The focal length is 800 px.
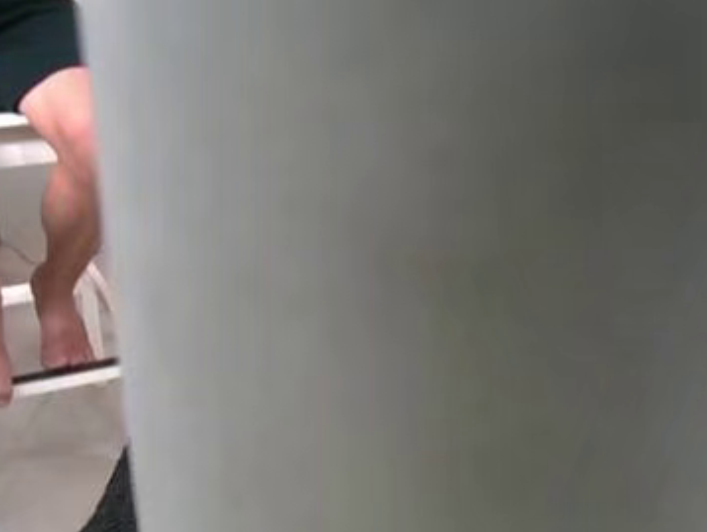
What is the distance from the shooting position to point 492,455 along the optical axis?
0.05m

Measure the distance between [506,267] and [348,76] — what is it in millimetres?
15

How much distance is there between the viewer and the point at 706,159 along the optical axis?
0.05m

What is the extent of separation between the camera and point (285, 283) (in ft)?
0.17

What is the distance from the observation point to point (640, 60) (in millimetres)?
46

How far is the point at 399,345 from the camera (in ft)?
0.17

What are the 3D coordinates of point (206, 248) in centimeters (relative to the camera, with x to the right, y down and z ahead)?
(-1.0, -0.1, 5.5)

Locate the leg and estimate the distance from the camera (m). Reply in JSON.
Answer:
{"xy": [510, 325], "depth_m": 0.049}

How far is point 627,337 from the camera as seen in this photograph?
49 mm

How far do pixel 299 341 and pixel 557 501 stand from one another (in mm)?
20

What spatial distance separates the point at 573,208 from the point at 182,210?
0.03 m

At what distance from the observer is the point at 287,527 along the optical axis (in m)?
0.06

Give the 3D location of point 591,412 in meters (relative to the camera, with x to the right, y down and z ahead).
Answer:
(0.015, 0.009, 0.051)

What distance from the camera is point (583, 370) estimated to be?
0.164 ft
